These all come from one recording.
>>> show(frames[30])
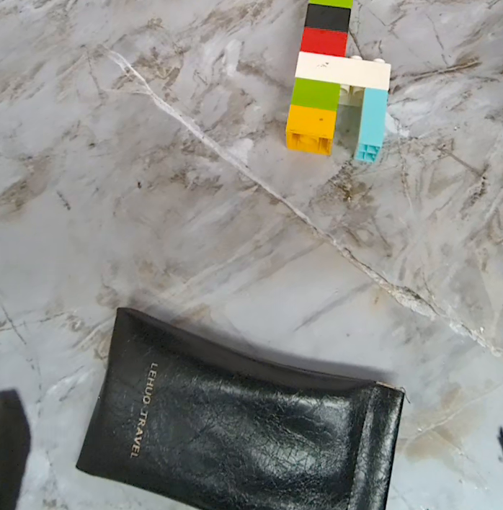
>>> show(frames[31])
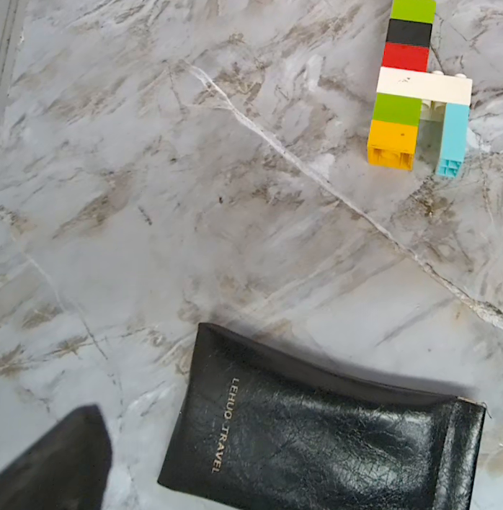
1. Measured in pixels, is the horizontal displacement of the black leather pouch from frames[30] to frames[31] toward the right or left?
Right.
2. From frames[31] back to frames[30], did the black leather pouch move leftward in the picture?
Yes.
